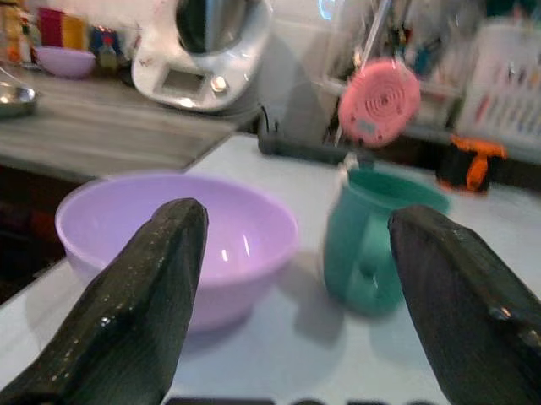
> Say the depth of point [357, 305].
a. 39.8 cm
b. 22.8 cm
b
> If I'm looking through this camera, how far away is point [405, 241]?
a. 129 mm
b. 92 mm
b
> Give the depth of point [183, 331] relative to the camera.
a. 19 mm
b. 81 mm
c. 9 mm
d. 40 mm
b
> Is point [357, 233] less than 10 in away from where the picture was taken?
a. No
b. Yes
b
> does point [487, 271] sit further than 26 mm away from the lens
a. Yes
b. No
a
